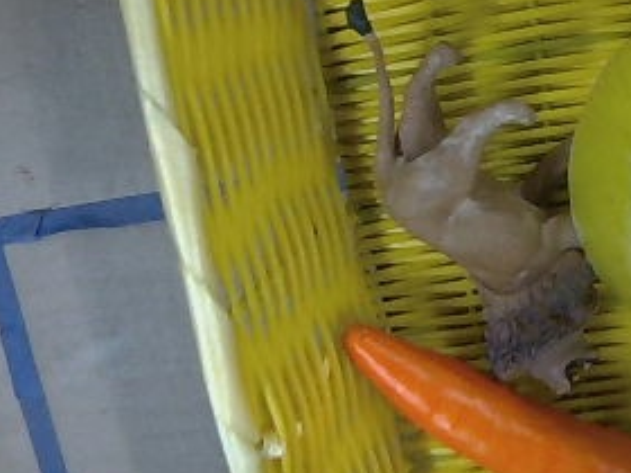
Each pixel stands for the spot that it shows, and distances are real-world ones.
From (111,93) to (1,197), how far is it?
0.179ft

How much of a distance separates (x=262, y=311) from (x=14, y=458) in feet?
0.476

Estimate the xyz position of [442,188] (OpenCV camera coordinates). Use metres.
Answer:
(0.037, -0.014, 0.301)

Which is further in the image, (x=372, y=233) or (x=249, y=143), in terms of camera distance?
(x=372, y=233)

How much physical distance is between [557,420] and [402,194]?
0.301ft

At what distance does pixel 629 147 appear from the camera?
0.847ft

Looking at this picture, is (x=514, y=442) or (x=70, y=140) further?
(x=70, y=140)

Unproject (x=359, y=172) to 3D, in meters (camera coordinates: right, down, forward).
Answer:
(0.014, -0.021, 0.339)

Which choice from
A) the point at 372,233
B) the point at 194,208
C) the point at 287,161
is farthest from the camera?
the point at 372,233

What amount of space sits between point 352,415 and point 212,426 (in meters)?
0.067

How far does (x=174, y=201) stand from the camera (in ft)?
0.935

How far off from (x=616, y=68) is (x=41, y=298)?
0.699 feet

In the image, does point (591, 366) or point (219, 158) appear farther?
point (591, 366)

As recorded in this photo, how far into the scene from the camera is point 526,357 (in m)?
0.320

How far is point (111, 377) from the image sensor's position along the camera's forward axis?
0.387 meters

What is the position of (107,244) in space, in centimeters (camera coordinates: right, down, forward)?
(-7.0, 0.2, 37.0)

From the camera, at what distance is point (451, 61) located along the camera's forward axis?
30.0 centimetres

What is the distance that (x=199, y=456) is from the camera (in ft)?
1.285

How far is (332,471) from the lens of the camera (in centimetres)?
33.3

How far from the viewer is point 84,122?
0.357m

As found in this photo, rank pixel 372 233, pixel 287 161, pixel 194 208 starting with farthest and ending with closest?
1. pixel 372 233
2. pixel 287 161
3. pixel 194 208

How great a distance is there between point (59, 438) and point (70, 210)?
8.7cm

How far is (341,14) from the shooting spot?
324mm
